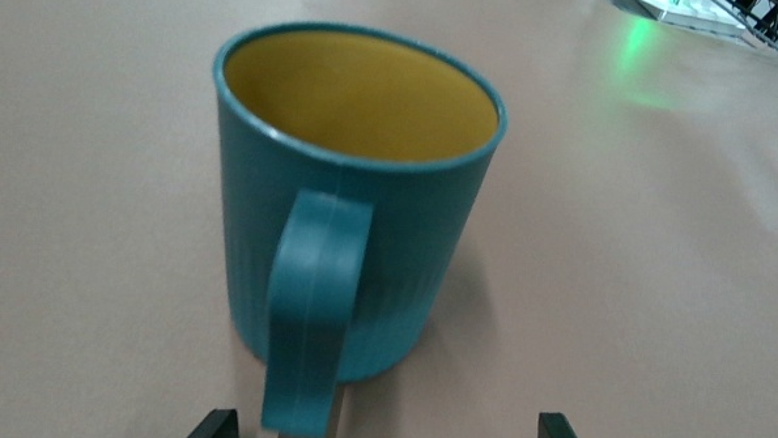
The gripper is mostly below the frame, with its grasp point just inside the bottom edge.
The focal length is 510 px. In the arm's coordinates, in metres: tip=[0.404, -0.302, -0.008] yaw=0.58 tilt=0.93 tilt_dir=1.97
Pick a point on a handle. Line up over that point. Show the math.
Handle: pixel (315, 275)
Spot straight below the gripper: (389, 425)
Offset right in the image: about -0.028 m
Offset up in the image: about -0.008 m, after correcting for the viewing angle (in raw pixels, the point is above the landing spot)
Image right, in the arm's axes = (cos(yaw), sin(yaw)) = (cos(0.58), sin(0.58)) = (0.836, 0.548)
Image up, in the arm's axes = (-sin(yaw), cos(yaw)) = (-0.548, 0.836)
Move = offset right * image right + offset up * image up = -0.028 * (0.836, 0.548) + (-0.008) * (-0.548, 0.836) = (-0.019, -0.022) m
New position = tip + move = (0.404, -0.302) + (-0.019, -0.022) = (0.385, -0.324) m
Length of the move = sqrt((-0.019)^2 + (-0.022)^2) = 0.029 m
Lined up to begin with (within 0.02 m)? 0.029 >= 0.02, so no
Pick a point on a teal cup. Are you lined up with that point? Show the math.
Teal cup: pixel (361, 135)
Spot straight below the gripper: (389, 425)
Offset right in the image: about -0.023 m
Offset up in the image: about 0.084 m
Image right, in the arm's axes = (cos(yaw), sin(yaw)) = (cos(0.58), sin(0.58)) = (0.836, 0.548)
Image up, in the arm's axes = (-sin(yaw), cos(yaw)) = (-0.548, 0.836)
Move = offset right * image right + offset up * image up = -0.023 * (0.836, 0.548) + 0.084 * (-0.548, 0.836) = (-0.065, 0.058) m
New position = tip + move = (0.404, -0.302) + (-0.065, 0.058) = (0.339, -0.244) m
Length of the move = sqrt((-0.065)^2 + 0.058^2) = 0.087 m
Lined up (within 0.02 m)? 0.087 >= 0.02, so no
